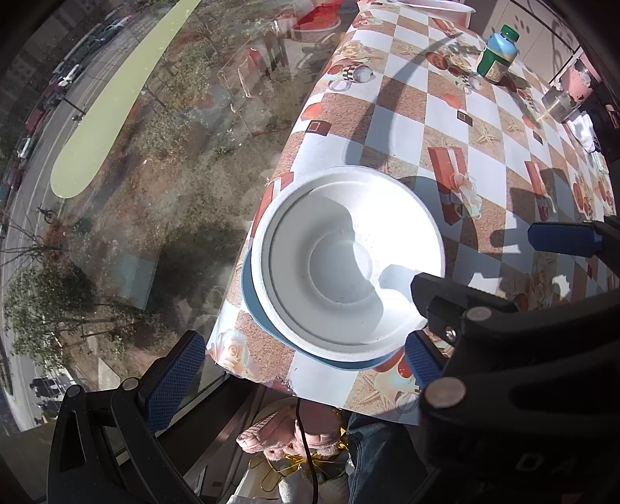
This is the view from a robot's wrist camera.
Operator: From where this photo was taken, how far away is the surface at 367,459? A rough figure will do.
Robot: It's roughly 256 mm from the lens.
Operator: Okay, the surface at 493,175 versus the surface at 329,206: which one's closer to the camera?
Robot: Pretty sure it's the surface at 329,206.
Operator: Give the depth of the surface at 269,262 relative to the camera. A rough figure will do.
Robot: Somewhere near 152 mm.
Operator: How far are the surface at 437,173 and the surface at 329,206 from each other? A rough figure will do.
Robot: It comes to 133 mm.
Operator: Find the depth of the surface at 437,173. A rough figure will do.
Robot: Depth: 207 mm.
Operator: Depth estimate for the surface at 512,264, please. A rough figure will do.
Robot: That's 189 mm.
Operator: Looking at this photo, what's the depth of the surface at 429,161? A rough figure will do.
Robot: Depth: 209 mm.
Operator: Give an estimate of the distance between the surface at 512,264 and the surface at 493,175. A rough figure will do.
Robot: It's about 104 mm.
